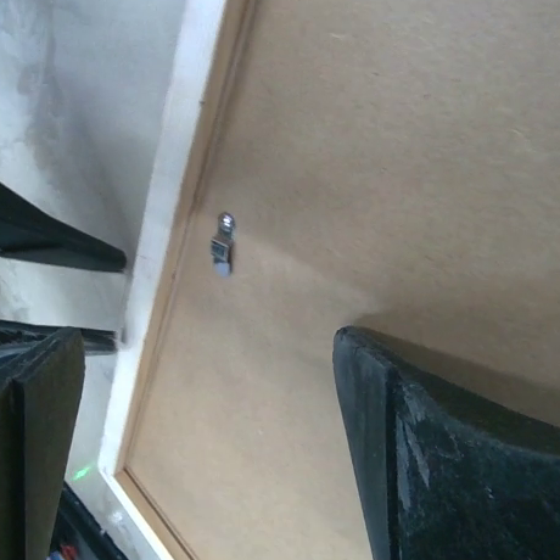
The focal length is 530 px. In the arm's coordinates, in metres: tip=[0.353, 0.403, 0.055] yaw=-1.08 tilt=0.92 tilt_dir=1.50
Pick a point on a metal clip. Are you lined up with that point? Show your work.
Metal clip: pixel (222, 244)
Going straight down, the gripper lands at: (283, 301)
Offset right in the picture ~ -0.026 m
Offset up in the picture ~ 0.013 m
Picture right, in the arm's axes = (cos(yaw), sin(yaw)) = (cos(-1.08), sin(-1.08)) = (0.471, -0.882)
Picture up, in the arm's axes = (-sin(yaw), cos(yaw)) = (0.882, 0.471)
Move = offset right * picture right + offset up * picture up = -0.026 * (0.471, -0.882) + 0.013 * (0.882, 0.471) = (-0.001, 0.029) m
Goal = tip + move = (0.353, 0.403) + (-0.001, 0.029) = (0.352, 0.432) m
Length of the move = sqrt((-0.001)**2 + 0.029**2) = 0.029 m
Lined up (within 0.02 m)? 0.029 >= 0.02, so no
